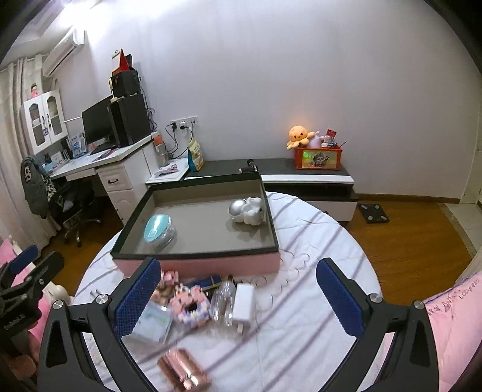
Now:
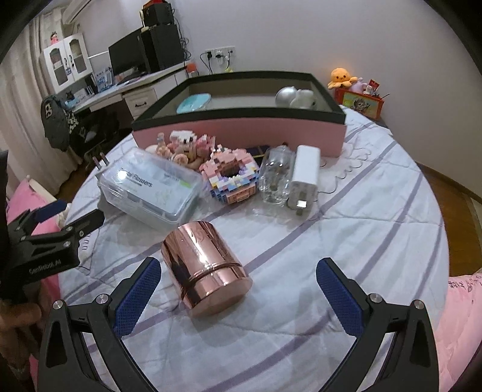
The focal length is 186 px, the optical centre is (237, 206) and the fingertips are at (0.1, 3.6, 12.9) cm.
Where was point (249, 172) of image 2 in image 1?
[204, 309]
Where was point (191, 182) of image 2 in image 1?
[166, 317]
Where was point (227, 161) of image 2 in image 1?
[187, 302]
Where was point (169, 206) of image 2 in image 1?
[155, 337]
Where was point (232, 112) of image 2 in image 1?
[188, 256]
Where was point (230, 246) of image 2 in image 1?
[198, 359]
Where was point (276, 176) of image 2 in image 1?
[223, 305]
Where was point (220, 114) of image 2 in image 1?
[179, 257]
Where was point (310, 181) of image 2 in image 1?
[245, 316]
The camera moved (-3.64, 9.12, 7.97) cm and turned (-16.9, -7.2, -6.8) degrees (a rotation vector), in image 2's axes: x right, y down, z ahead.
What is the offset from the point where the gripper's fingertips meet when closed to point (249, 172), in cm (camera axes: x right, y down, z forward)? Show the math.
In image 1: (204, 309)
Lens distortion: too large to triangulate
Estimated depth ~ 16.4 cm
Right of the camera = (x - centre x) * depth / focal length = (249 - 237) * 16.4 / 186 = 1.1 cm
Down from the camera = (y - centre y) * depth / focal length = (172 - 206) * 16.4 / 186 = -3.0 cm
Offset = (right, down, depth) - fingertips = (1.1, -3.0, 16.4) - (0.1, 3.6, 12.9) = (1.0, -6.6, 3.5) cm
Is that point where the fingertips would close? no
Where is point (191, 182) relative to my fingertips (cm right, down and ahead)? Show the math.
In image 1: (166, 317)
Lens distortion: too large to triangulate
Estimated depth ~ 16.4 cm
Right of the camera ~ -4.2 cm
Down from the camera ~ -2.2 cm
Offset = (right, down, depth) - fingertips = (-4.2, -2.2, 16.4) - (0.1, 3.6, 12.9) = (-4.3, -5.8, 3.5) cm
Is that point where the fingertips would close? no
